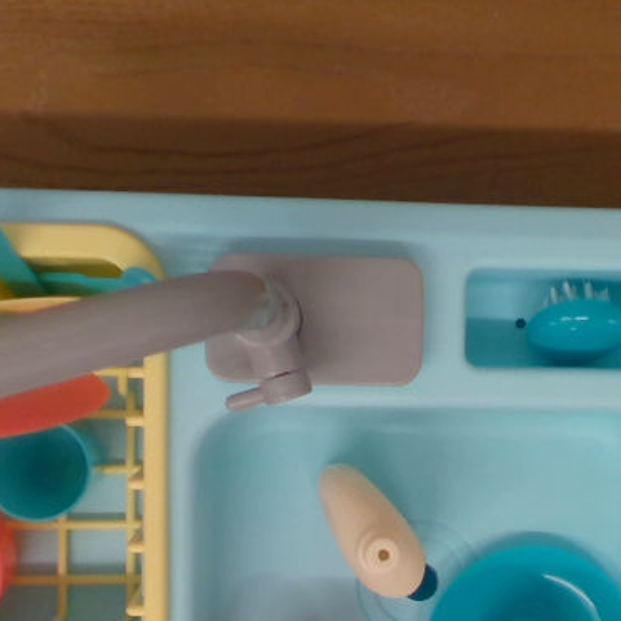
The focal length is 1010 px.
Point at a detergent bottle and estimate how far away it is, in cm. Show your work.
Position in the image: (368, 531)
Opposite edges: (340, 548), (398, 513)
Size in the image = √((398 - 340)² + (548 - 513)²) = 68 px
Physical size ≈ 2.6 cm
Distance = focal length × physical size / size in the image = 1010 × 2.6 / 68 = 38.6 cm
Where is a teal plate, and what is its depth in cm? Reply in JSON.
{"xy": [488, 598], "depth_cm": 45.3}
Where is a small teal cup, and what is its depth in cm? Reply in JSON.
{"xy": [35, 470], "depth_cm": 43.9}
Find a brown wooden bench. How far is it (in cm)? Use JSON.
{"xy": [320, 79], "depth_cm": 50.2}
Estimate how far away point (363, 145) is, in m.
0.51
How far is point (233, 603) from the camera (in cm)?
46.7
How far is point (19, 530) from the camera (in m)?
0.46
